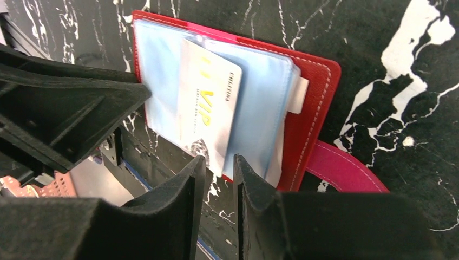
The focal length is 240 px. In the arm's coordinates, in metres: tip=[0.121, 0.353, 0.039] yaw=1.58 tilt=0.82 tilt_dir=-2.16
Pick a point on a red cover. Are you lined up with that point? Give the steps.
Red cover: pixel (321, 70)
Where the gripper would land if lowered vertically: (230, 152)
Offset right in the image ≈ 0.049 m
Offset up in the image ≈ 0.059 m
Image right, in the arm's axes = (cos(yaw), sin(yaw)) = (cos(1.58), sin(1.58)) = (-0.009, 1.000)
Image up, in the arm's axes = (-sin(yaw), cos(yaw)) = (-1.000, -0.009)
Move = offset right × image right + offset up × image up = 0.049 × (-0.009, 1.000) + 0.059 × (-1.000, -0.009) = (-0.059, 0.048) m
New position = tip + move = (0.121, 0.353) + (-0.059, 0.048) = (0.062, 0.401) m
Distance to move = √((-0.059)² + 0.048²) = 0.076 m
Lined up (within 0.02 m)? 0.076 ≥ 0.02, so no
